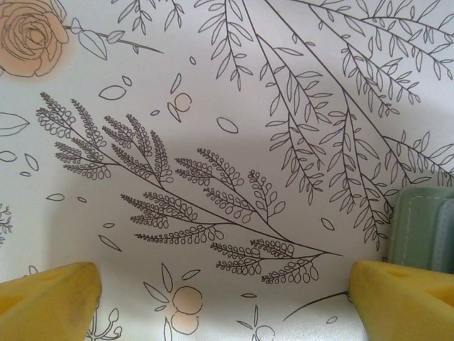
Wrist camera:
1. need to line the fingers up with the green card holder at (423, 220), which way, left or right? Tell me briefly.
The answer is right.
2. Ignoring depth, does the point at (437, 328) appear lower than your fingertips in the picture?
Yes.
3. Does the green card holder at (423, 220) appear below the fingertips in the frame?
No.
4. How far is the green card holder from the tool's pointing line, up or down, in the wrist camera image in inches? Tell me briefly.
You need 0.8 inches up.
